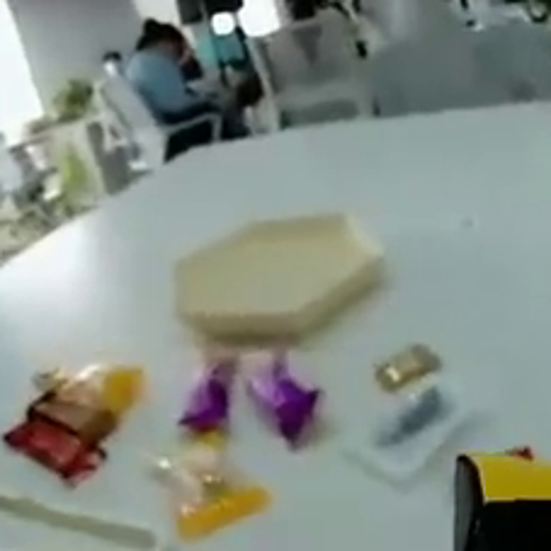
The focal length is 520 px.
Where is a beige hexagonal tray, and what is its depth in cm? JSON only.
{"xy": [270, 282], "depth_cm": 50.6}
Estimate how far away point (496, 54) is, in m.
1.073
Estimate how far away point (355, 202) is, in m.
0.663
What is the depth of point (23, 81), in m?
5.376
